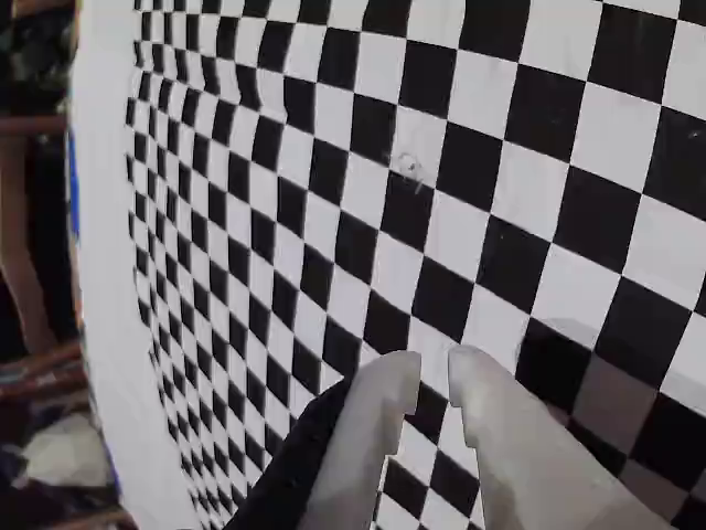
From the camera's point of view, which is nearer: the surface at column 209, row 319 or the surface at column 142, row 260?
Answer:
The surface at column 209, row 319
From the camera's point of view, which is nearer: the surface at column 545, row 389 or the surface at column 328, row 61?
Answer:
The surface at column 545, row 389
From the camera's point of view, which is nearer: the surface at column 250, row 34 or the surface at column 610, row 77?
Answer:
The surface at column 610, row 77
